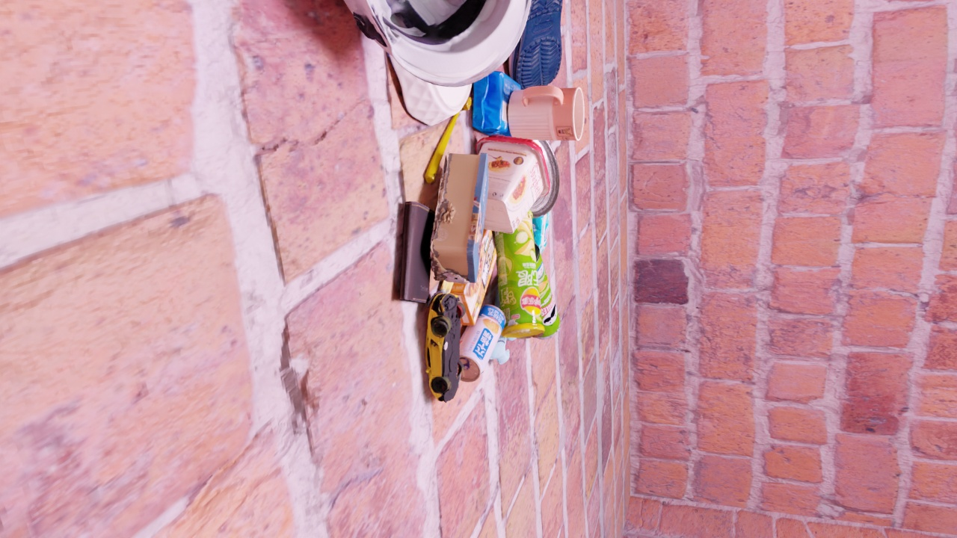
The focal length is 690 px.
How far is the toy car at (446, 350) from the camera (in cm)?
92.7
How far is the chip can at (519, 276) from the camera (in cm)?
114.7
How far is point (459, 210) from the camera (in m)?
0.888
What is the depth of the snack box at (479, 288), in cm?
106.5
